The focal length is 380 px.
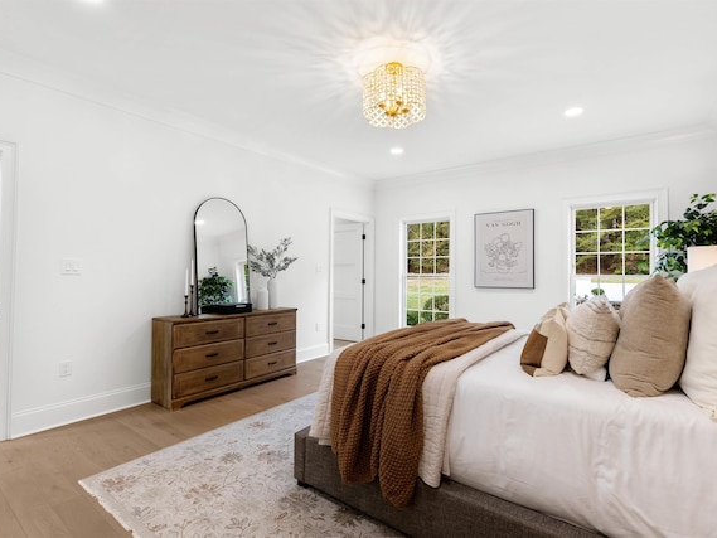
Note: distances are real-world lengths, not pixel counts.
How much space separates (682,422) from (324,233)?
4.42m

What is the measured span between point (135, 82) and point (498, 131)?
3.28m

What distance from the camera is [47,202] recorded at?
2.85m

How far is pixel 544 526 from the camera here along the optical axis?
131 centimetres

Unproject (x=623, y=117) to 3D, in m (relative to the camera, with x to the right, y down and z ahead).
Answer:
(2.46, -1.40, 3.50)

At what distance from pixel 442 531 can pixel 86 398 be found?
2.91 metres

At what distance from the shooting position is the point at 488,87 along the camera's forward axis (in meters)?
2.97

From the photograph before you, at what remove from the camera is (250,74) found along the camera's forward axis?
9.38 feet

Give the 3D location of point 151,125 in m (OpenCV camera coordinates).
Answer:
(-1.84, -1.28, 3.45)

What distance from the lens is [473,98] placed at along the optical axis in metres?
3.17

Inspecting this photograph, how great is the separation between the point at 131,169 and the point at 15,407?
77.5 inches

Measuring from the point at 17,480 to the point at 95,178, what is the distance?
213 centimetres

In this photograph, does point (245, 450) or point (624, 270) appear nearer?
point (245, 450)

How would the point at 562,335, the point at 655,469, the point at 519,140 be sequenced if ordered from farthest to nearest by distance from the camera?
the point at 519,140 → the point at 562,335 → the point at 655,469

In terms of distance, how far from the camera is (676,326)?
138 cm

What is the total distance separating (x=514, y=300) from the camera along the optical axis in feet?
15.6

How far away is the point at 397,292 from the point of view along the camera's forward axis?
19.0 feet

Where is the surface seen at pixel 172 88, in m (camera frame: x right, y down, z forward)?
(-1.49, -1.44, 3.09)

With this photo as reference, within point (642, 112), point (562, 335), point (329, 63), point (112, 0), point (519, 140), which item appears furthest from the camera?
point (519, 140)

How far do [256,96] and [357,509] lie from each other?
3057 millimetres

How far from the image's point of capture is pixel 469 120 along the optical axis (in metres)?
3.61

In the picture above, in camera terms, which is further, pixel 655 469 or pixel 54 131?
pixel 54 131

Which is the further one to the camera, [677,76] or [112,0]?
[677,76]
